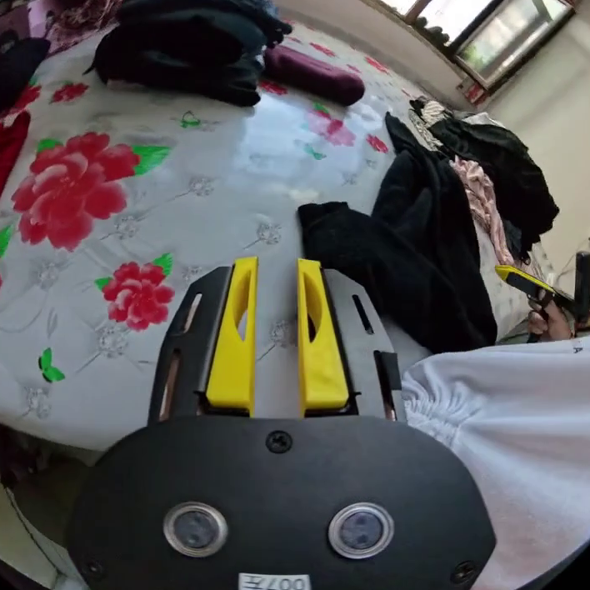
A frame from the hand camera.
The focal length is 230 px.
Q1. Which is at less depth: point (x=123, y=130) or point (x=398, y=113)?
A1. Point (x=123, y=130).

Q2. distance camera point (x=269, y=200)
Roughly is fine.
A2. 0.36 m.

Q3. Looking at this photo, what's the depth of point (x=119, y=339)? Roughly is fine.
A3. 0.22 m.

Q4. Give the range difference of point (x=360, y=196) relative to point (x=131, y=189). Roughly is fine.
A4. 0.20 m.

